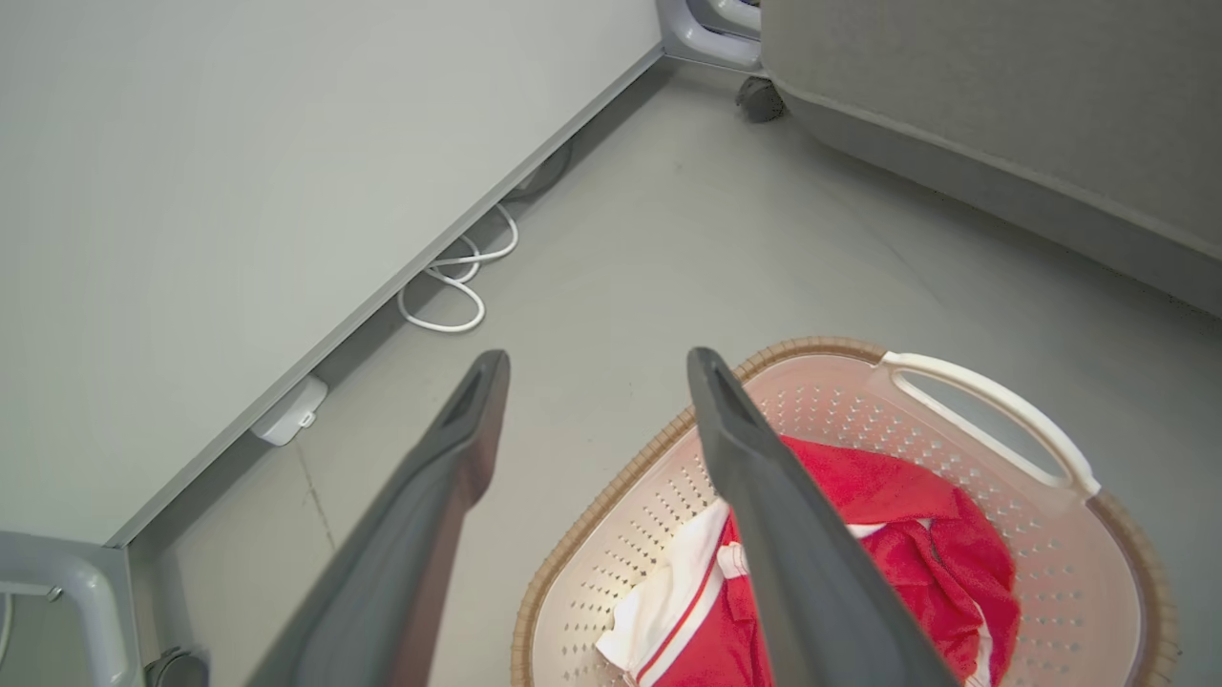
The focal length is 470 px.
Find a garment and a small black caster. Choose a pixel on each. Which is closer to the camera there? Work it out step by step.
Garment: at (681, 642), depth ≈ 31.9 cm
Small black caster: at (761, 103), depth ≈ 62.3 cm
Compare the depths: 31.9 < 62.3
Answer: garment
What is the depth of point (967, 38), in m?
0.32
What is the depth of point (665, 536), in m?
0.37
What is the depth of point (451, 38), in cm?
46.9
